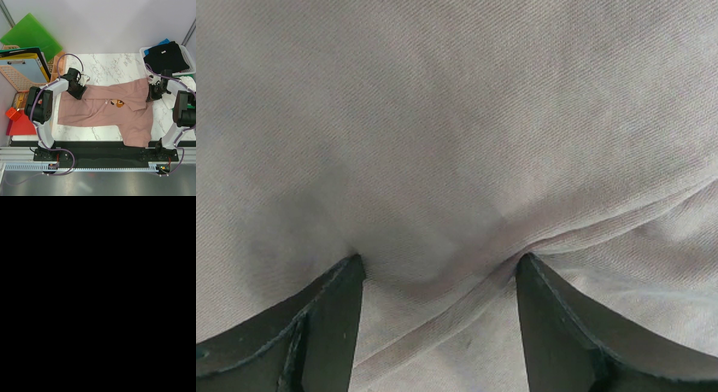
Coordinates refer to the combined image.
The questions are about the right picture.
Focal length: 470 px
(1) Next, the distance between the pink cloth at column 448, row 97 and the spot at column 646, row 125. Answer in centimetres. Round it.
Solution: 5 cm
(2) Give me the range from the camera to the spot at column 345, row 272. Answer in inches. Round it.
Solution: 5 in
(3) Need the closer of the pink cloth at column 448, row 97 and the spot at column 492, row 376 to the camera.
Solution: the pink cloth at column 448, row 97
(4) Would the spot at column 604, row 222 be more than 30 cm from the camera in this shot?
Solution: no
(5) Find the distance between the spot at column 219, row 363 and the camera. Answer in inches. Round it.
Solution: 3 in
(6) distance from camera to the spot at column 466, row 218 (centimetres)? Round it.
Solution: 14 cm
